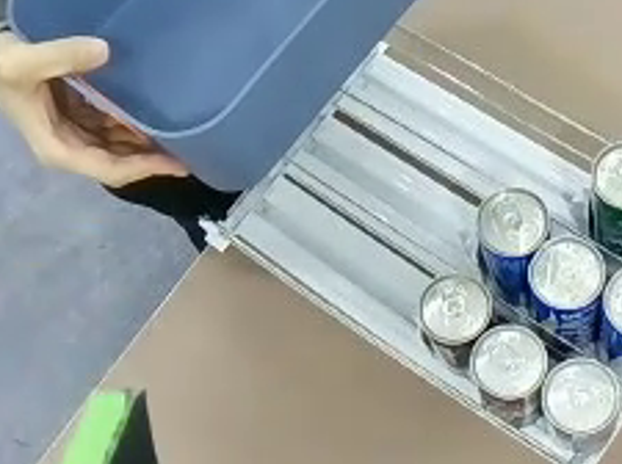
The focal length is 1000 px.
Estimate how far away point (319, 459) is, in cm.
75.3
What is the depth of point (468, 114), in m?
0.870
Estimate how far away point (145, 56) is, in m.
0.684
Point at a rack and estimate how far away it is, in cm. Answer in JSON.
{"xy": [366, 211], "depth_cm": 84.1}
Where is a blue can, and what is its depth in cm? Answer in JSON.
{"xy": [568, 272], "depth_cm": 65.2}
